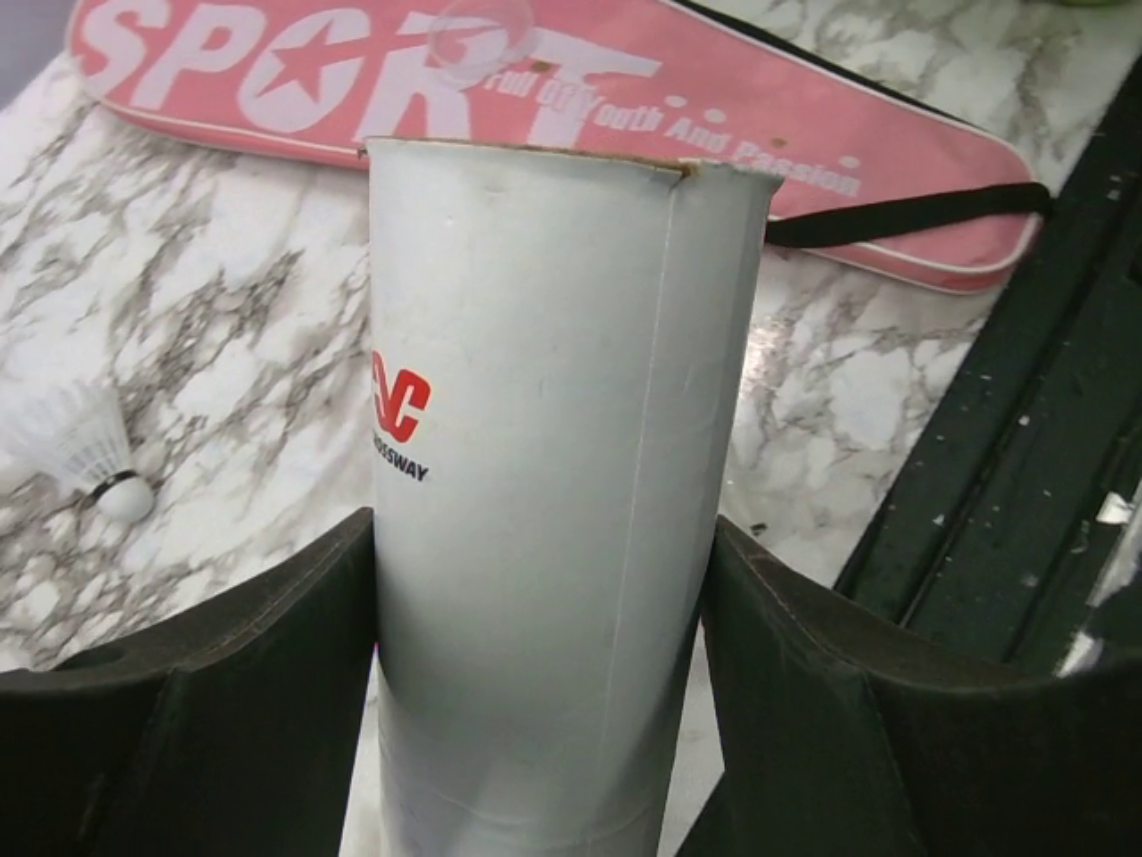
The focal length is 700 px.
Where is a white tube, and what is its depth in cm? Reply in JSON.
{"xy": [564, 295], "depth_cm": 8.9}
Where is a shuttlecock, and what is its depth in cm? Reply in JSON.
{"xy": [65, 429], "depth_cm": 42.7}
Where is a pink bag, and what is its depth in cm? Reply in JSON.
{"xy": [902, 191], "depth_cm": 35.6}
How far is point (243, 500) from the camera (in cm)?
39.8
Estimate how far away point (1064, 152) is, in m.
0.39
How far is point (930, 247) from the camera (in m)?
0.35
